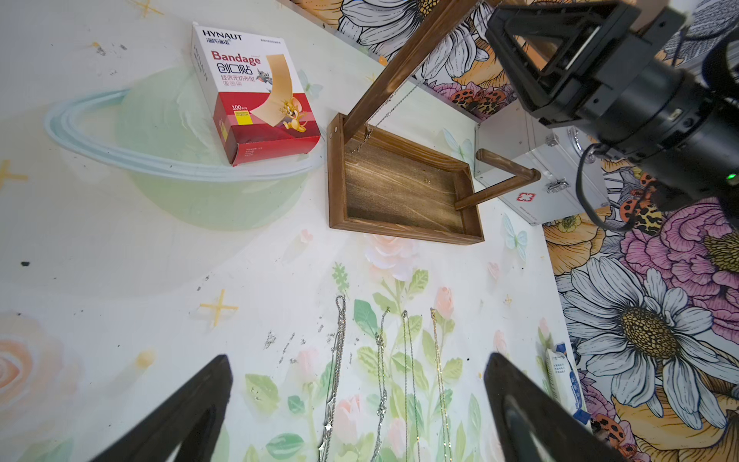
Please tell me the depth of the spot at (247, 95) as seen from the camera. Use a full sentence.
In camera coordinates, the spot at (247, 95) has a depth of 28.4 cm.

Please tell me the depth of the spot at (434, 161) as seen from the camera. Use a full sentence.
In camera coordinates, the spot at (434, 161) has a depth of 49.1 cm.

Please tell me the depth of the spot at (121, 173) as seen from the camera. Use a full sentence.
In camera coordinates, the spot at (121, 173) has a depth of 24.2 cm.

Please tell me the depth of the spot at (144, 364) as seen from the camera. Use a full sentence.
In camera coordinates, the spot at (144, 364) has a depth of 21.5 cm.

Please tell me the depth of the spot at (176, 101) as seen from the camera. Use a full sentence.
In camera coordinates, the spot at (176, 101) has a depth of 28.5 cm.

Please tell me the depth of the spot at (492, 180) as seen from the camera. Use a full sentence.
In camera coordinates, the spot at (492, 180) has a depth of 58.8 cm.

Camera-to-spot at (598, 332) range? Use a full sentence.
In camera coordinates, the spot at (598, 332) has a depth of 66.1 cm.

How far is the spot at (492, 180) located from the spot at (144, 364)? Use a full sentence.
The distance of the spot at (492, 180) from the spot at (144, 364) is about 63.9 cm.

